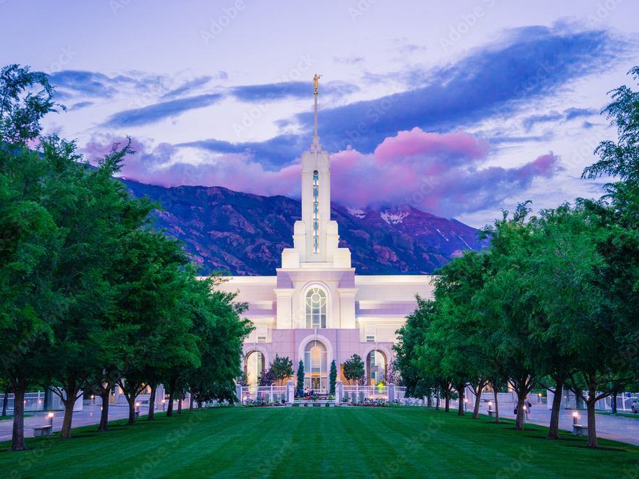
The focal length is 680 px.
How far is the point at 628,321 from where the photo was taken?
17.0 metres

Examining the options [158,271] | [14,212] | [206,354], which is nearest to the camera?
[14,212]

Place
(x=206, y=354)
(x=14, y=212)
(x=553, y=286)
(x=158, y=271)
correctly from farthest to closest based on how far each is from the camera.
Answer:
(x=206, y=354), (x=158, y=271), (x=553, y=286), (x=14, y=212)

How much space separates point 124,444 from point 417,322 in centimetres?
3313

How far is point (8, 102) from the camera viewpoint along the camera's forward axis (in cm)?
2079

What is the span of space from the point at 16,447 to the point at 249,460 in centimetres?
926

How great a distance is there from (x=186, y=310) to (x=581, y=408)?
46642mm

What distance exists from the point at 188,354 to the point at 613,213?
1882 centimetres

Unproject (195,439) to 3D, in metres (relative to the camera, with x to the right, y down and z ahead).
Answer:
(-4.65, 7.50, 25.58)

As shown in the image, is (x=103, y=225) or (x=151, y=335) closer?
(x=103, y=225)

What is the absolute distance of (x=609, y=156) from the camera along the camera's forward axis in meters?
16.0

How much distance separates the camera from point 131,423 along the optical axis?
123ft

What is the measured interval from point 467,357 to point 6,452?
66.0 ft

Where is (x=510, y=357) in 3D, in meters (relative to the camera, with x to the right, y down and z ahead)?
(8.40, 5.18, 30.13)

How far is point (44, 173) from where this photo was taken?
66.2 ft

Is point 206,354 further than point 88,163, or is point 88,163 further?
point 206,354

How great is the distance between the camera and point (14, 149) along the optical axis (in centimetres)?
2031

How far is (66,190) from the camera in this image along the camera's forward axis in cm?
2108

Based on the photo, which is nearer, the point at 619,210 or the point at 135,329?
the point at 619,210

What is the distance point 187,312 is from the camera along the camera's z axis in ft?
108

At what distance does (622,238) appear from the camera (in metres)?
15.9

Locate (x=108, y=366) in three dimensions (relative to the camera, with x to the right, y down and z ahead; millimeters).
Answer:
(-9241, 5583, 29994)

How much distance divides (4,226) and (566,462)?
51.4 ft
